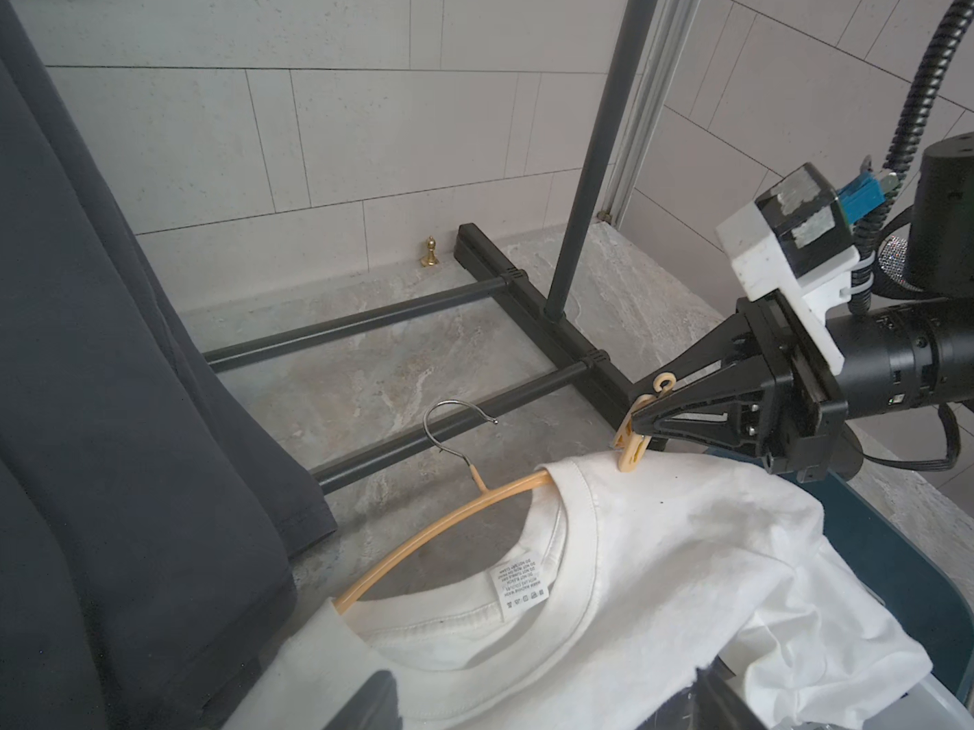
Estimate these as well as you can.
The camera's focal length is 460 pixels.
How far from the tips of my gripper is the white t-shirt near [686, 560]? In cm, please. roughly 20.4 cm
